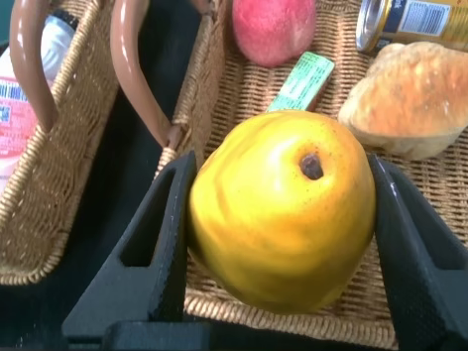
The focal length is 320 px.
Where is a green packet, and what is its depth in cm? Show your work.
Position in the image: (302, 81)
Opposite edges: (286, 77), (318, 97)
Apparent span = sqrt((318 - 286)^2 + (97 - 77)^2) = 38 px
Real span ≈ 3.1 cm
Distance = focal length * real span / apparent span = 320 * 3.1 / 38 = 26.1 cm
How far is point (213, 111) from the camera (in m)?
0.266
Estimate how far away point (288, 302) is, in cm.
10.9
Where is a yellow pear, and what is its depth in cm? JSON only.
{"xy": [283, 207], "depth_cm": 9.1}
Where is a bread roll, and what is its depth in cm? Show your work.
Position in the image: (426, 93)
Opposite edges: (380, 51), (461, 132)
Apparent span = sqrt((461 - 380)^2 + (132 - 51)^2) = 115 px
Real span ≈ 7.9 cm
Distance = focal length * real span / apparent span = 320 * 7.9 / 115 = 22.0 cm
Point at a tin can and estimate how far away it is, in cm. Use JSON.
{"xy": [430, 20], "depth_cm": 24.3}
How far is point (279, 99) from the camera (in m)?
0.255
